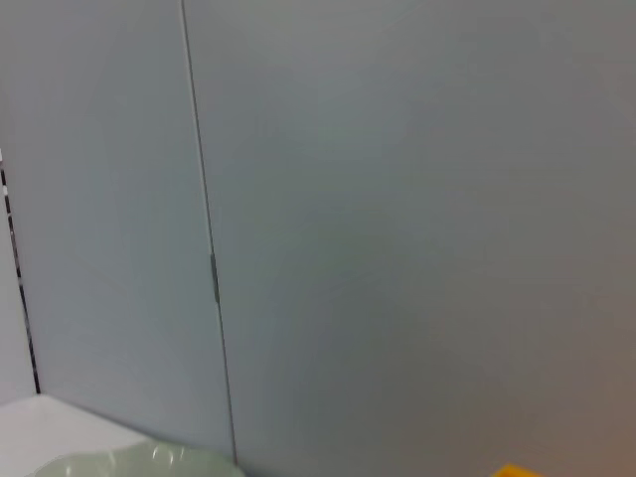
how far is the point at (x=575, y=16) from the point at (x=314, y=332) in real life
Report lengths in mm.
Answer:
Approx. 303 millimetres.
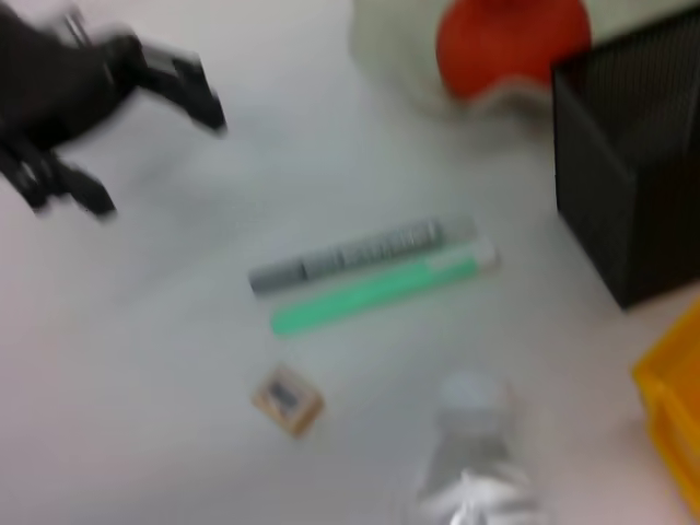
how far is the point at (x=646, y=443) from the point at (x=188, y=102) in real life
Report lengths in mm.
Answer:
Approx. 264 millimetres.
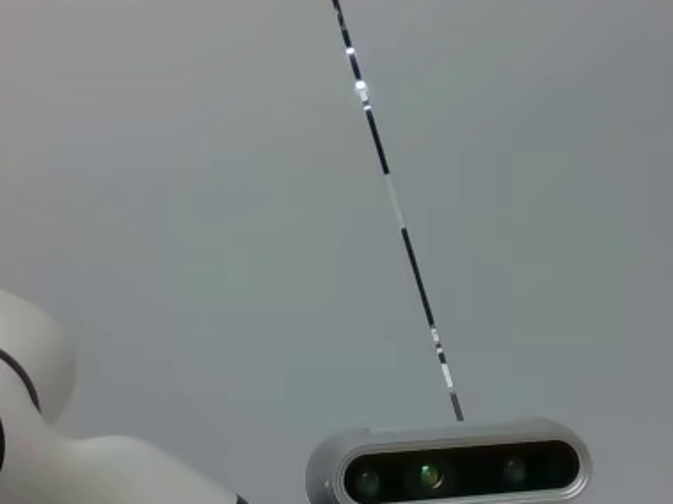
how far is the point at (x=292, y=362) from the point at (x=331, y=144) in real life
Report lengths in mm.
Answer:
Approx. 175 millimetres.
